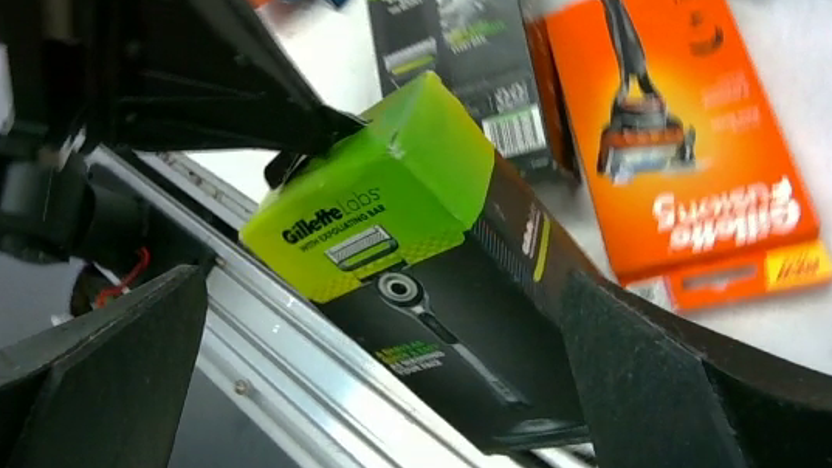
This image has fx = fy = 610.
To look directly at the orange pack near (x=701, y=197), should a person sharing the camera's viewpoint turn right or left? right
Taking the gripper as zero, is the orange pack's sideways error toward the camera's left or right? right
